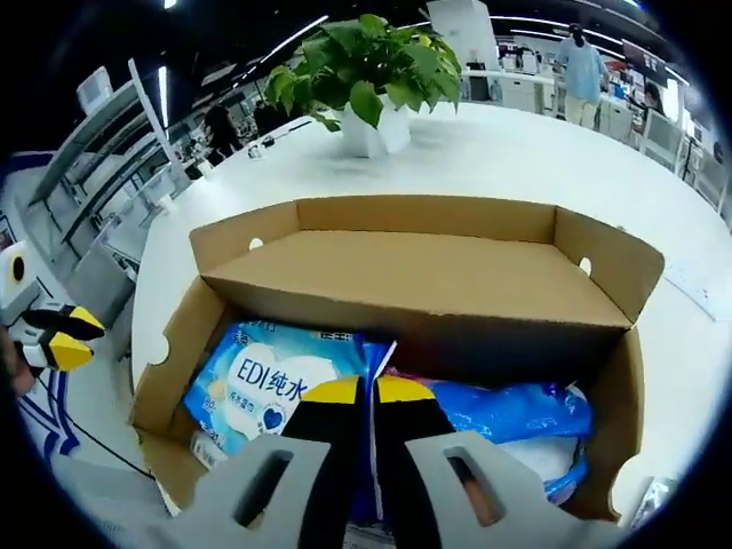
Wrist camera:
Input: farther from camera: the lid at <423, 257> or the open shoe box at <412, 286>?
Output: the lid
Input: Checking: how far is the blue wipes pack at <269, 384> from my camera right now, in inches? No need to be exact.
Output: about 6 in
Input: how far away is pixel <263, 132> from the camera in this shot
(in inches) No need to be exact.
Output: about 90 in
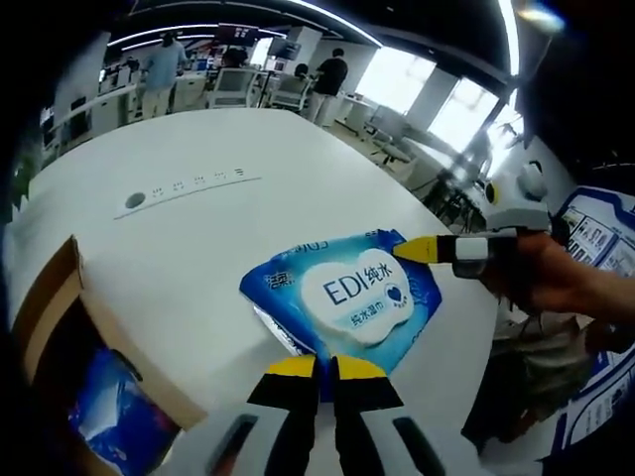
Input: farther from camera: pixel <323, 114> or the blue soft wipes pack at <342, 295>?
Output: pixel <323, 114>
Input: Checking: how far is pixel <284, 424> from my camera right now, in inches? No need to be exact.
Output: about 2 in
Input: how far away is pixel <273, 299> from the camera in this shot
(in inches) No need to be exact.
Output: about 4 in
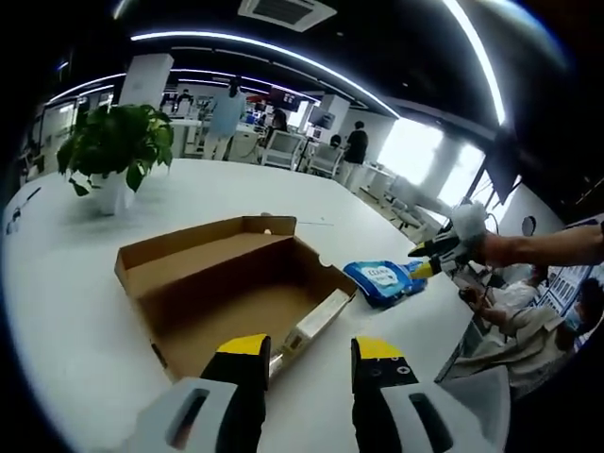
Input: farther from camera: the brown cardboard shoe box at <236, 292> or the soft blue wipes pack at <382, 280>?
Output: the soft blue wipes pack
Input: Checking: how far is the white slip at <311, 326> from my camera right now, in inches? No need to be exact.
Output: about 10 in
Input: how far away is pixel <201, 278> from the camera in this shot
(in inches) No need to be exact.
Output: about 9 in
